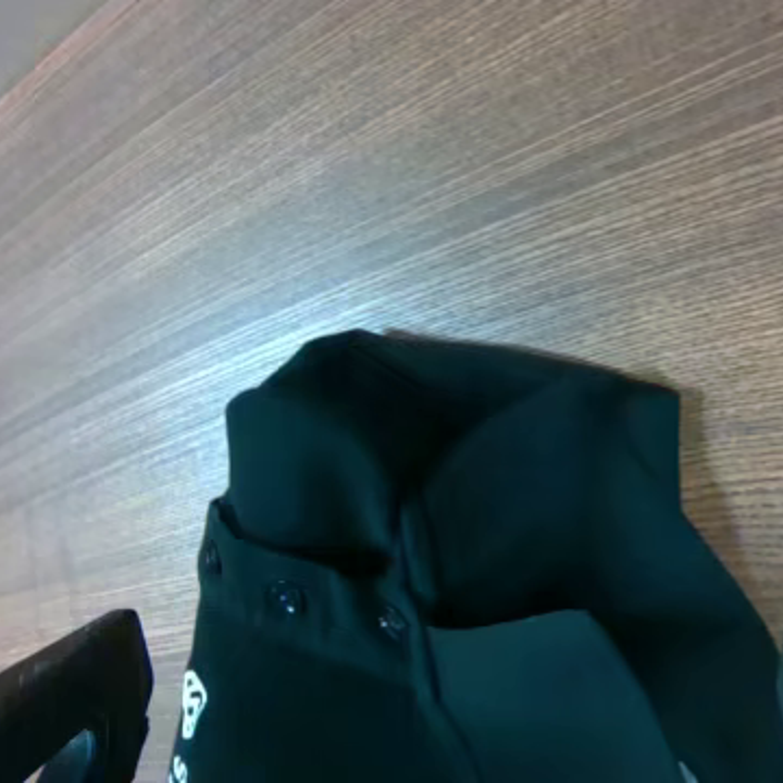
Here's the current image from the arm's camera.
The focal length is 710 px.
From the fingertips, the distance to the garment at (423, 547) comes to 152 mm.
